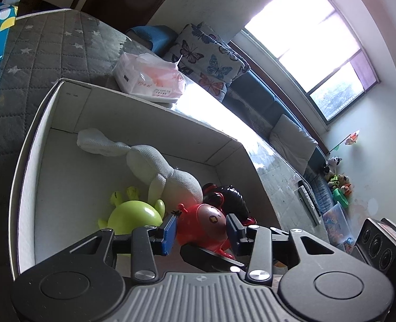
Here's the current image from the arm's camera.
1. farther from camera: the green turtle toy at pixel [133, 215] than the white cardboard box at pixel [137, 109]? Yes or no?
No.
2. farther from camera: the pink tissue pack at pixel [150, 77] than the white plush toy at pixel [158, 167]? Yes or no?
Yes.
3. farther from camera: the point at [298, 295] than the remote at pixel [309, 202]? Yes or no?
No.
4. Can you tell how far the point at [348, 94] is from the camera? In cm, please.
Maybe 234.8cm.
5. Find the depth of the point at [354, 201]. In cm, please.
Estimated at 171.6cm.
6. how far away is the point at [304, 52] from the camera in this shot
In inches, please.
It's about 84.9in away.
